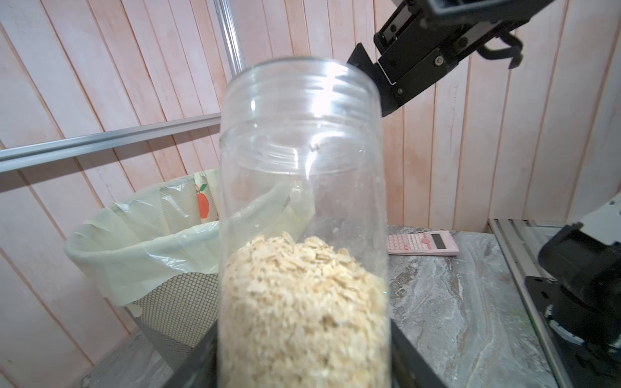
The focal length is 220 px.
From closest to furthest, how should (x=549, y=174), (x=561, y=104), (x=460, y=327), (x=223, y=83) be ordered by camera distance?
(x=460, y=327)
(x=561, y=104)
(x=549, y=174)
(x=223, y=83)

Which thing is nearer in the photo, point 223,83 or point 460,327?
point 460,327

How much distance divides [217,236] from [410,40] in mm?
221

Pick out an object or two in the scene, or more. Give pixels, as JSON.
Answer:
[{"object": "jar", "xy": [302, 201]}]

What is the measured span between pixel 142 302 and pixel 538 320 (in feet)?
1.813

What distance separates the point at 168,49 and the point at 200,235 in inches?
24.07

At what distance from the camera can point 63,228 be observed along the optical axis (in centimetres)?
41.3

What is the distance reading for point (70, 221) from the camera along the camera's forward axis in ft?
1.381

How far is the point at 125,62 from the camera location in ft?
1.614

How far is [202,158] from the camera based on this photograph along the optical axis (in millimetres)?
665

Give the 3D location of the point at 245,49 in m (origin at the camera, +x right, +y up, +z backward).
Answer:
(-0.197, 0.464, -0.719)

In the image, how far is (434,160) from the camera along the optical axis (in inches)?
23.90

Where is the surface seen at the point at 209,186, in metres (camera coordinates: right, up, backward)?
(-0.178, 0.021, -0.405)

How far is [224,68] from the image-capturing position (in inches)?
28.30

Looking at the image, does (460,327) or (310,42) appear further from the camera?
(310,42)

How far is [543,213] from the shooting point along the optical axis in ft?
1.792

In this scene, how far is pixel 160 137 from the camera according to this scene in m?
0.559

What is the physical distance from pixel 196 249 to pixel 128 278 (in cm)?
5.6
